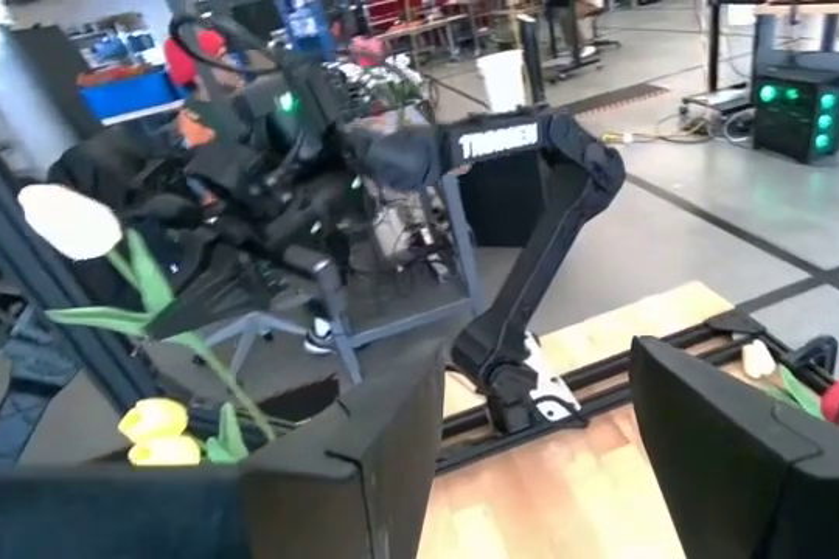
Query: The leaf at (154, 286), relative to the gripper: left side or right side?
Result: left
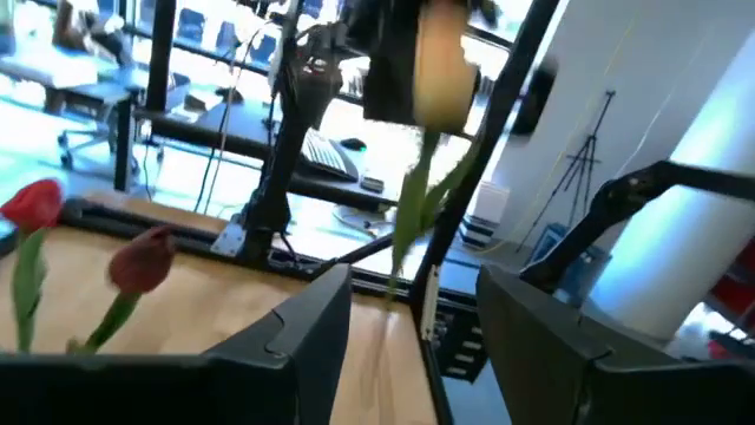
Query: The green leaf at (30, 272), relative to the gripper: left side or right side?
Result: left
